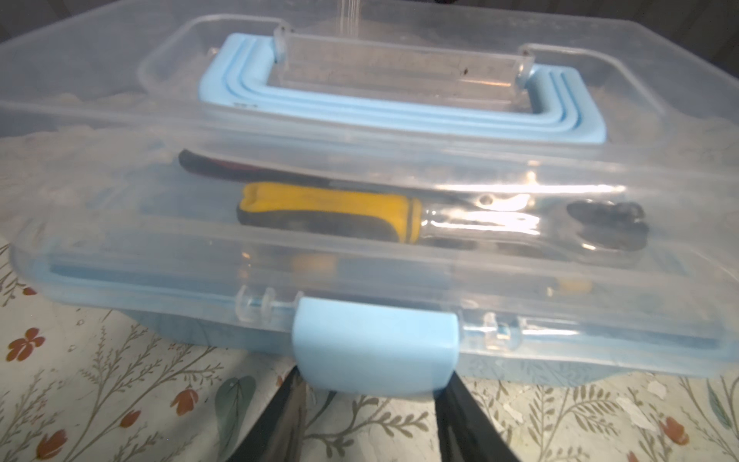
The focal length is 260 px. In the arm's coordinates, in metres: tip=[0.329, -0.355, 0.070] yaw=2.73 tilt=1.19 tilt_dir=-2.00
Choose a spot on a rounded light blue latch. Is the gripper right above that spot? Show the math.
Rounded light blue latch: pixel (375, 347)
Where the gripper would land: (368, 381)
Offset right in the picture ≈ 0.001 m
Offset up in the picture ≈ -0.002 m
Picture right, in the arm's axes = (cos(yaw), sin(yaw)) = (cos(2.73), sin(2.73)) = (-0.916, 0.400)
Picture up, in the arm's axes = (-sin(yaw), cos(yaw)) = (-0.400, -0.916)
Move = offset right × picture right + offset up × picture up = 0.001 × (-0.916, 0.400) + (-0.002) × (-0.400, -0.916) = (0.000, 0.002) m
Goal = tip + move = (0.329, -0.355) + (0.000, 0.002) = (0.329, -0.353) m
Length of the move = √(0.000² + 0.002²) = 0.002 m
Lined up (within 0.02 m)? 0.002 < 0.02, so yes
